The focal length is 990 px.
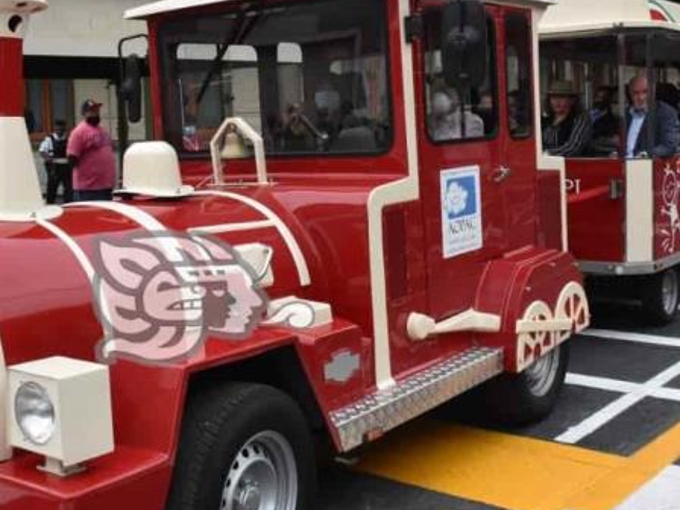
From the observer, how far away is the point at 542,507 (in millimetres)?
4513

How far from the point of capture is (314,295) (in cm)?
425

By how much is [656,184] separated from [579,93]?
4.52 ft

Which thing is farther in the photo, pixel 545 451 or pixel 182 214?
pixel 545 451

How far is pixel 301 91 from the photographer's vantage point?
185 inches

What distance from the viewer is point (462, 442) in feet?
17.8

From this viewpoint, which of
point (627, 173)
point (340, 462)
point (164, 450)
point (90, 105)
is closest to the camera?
point (164, 450)

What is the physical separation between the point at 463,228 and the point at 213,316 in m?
1.79

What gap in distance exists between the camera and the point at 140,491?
3.00 metres

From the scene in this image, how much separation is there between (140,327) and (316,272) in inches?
41.7

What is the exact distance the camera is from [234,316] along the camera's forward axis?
143 inches

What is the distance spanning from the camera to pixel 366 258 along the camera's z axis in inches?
168

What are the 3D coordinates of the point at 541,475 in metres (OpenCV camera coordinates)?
(0.99, 1.09, 4.92)

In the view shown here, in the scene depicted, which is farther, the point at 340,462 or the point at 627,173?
the point at 627,173

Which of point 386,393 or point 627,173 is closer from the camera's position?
point 386,393

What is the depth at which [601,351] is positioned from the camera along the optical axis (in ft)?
24.6

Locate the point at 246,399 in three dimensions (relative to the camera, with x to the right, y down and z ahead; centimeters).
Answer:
(-32, 50, 343)

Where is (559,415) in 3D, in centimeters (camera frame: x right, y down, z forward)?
(130, 95, 593)

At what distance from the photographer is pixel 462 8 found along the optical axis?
13.5 feet

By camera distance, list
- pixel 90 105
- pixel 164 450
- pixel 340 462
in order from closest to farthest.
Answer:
pixel 164 450 → pixel 340 462 → pixel 90 105

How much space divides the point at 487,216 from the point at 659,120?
3.45 meters

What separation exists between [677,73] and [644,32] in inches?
58.8

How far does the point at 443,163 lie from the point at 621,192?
11.0 feet
